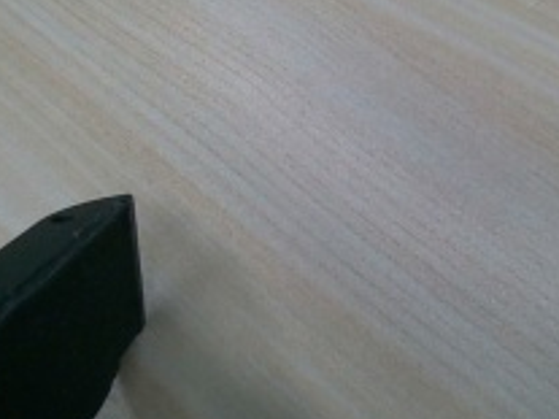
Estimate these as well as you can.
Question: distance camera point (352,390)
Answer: 9.5 cm

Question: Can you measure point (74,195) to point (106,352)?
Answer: 4.6 cm

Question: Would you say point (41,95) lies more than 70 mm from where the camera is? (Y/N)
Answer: Y

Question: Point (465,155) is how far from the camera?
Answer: 10.8 cm

